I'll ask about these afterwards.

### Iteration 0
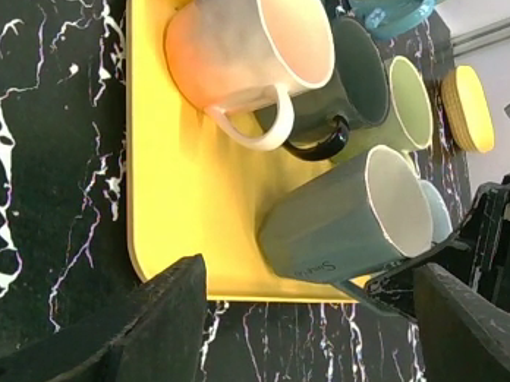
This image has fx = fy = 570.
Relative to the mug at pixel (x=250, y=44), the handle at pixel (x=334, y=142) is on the right in the image.
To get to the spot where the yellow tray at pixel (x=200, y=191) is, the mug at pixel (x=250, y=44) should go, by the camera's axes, 39 millimeters to the left, 89 millimeters down and 43 millimeters forward.
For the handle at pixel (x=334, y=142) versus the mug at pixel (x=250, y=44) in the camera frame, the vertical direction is down.

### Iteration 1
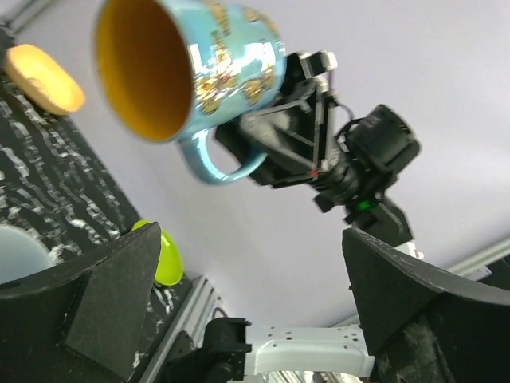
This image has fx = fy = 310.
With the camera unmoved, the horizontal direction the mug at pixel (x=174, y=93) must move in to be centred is right.
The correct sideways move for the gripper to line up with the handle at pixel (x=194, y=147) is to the left.
